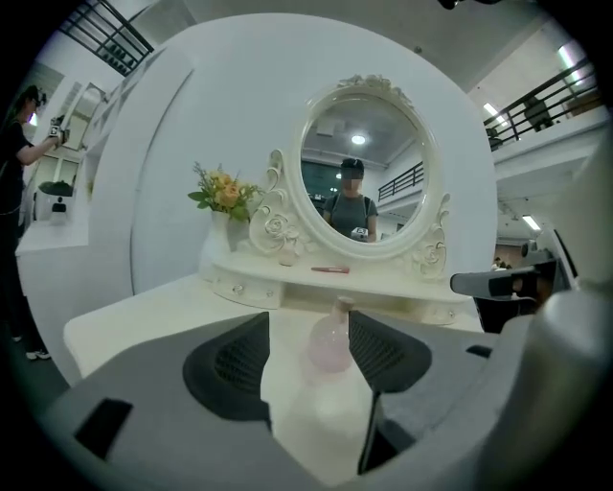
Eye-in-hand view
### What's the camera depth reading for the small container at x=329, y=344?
178 mm.

